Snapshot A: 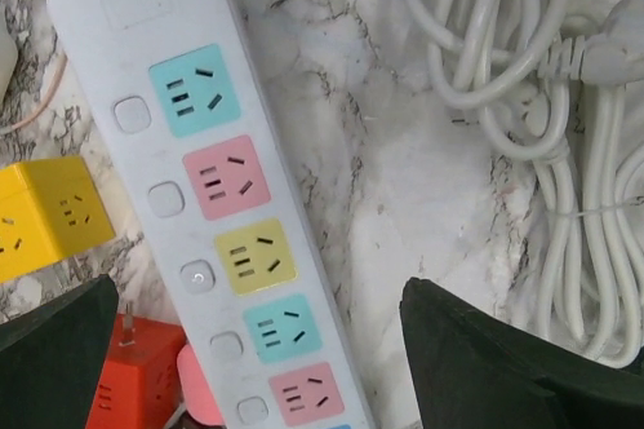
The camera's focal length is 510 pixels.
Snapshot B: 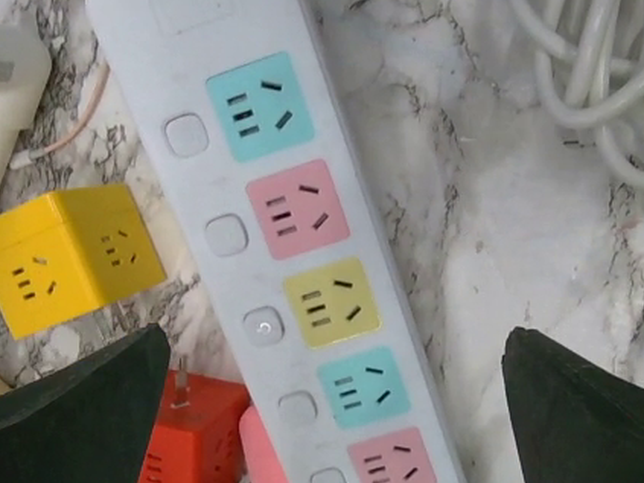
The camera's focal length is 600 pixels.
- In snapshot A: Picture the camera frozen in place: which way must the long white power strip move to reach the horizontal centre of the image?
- right
